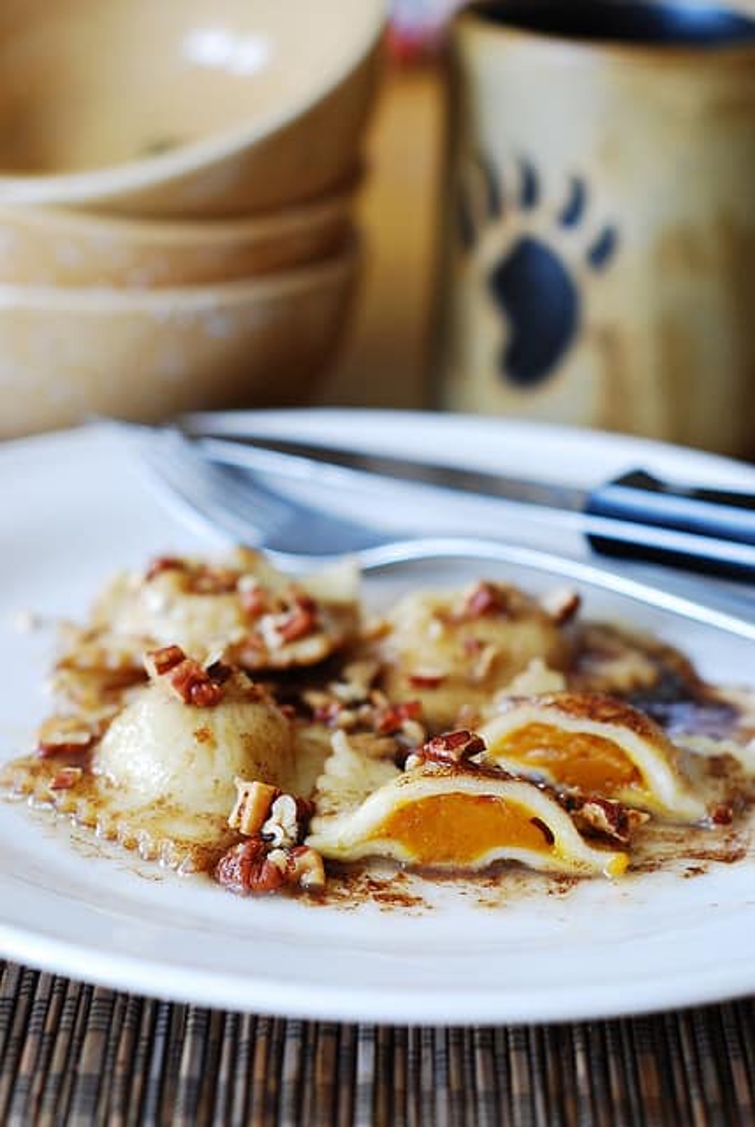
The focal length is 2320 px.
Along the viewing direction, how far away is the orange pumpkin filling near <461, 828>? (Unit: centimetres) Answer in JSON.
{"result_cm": 41.7}
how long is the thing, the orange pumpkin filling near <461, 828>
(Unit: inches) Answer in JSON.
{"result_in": 1.2}
